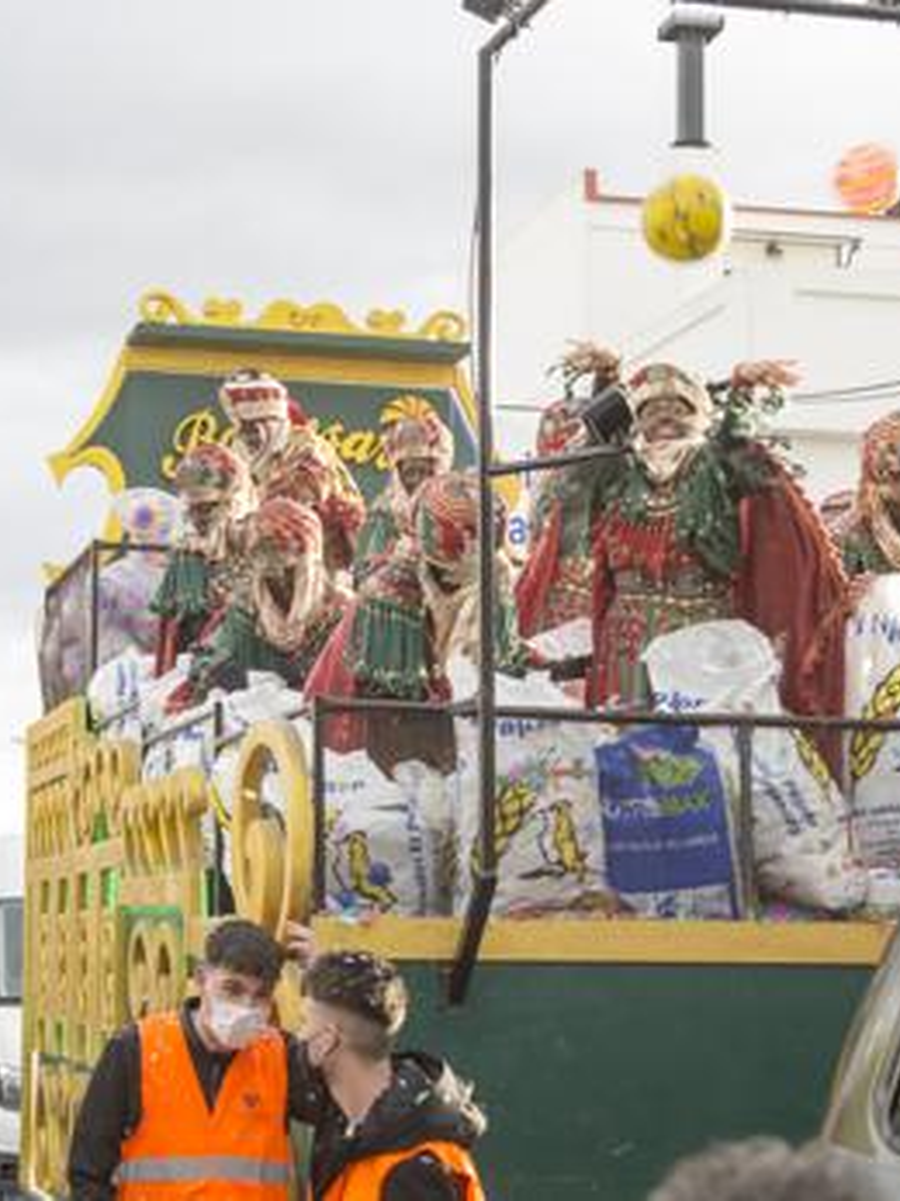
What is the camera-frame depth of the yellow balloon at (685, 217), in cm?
505.1
